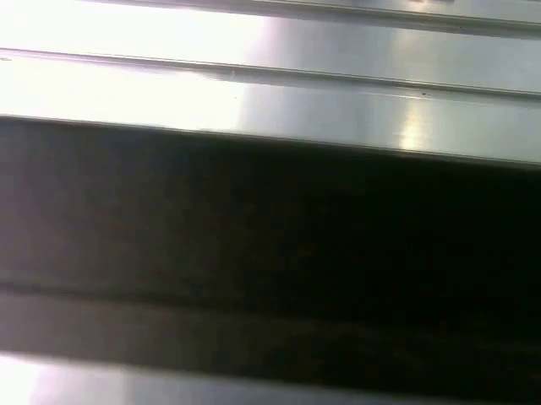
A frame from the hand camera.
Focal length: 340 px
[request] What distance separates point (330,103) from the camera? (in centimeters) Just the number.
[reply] 19
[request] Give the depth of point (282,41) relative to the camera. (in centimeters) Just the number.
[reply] 19
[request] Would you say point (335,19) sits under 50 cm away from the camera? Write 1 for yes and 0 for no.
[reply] 1
